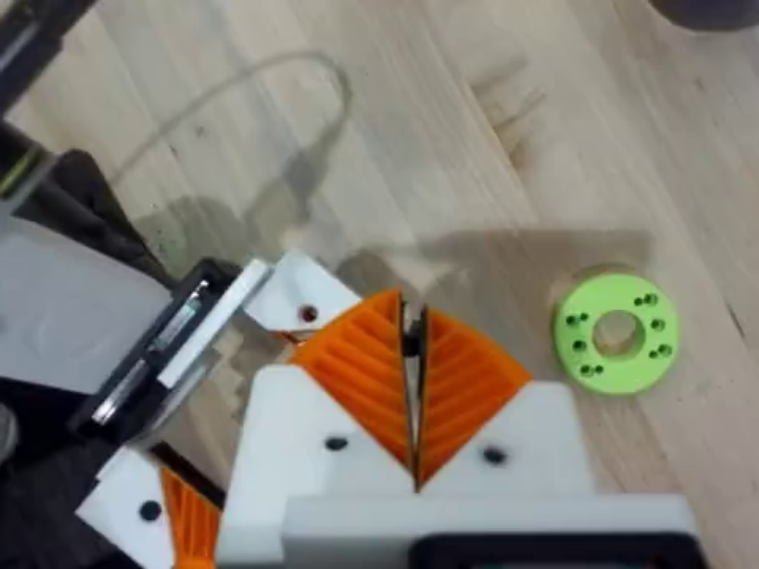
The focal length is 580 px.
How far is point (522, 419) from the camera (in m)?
0.140
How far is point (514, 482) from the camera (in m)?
0.119
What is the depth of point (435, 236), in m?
0.442
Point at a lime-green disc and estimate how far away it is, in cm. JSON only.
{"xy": [617, 373], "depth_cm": 41.9}
